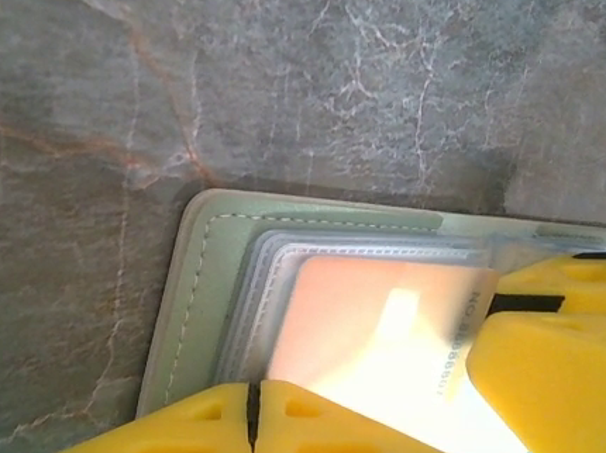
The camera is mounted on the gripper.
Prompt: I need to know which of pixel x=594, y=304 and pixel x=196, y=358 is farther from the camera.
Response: pixel x=594, y=304

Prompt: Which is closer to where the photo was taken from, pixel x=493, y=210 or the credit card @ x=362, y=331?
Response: credit card @ x=362, y=331

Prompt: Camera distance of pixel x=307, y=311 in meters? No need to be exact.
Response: 0.10

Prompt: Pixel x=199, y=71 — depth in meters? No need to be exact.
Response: 0.07

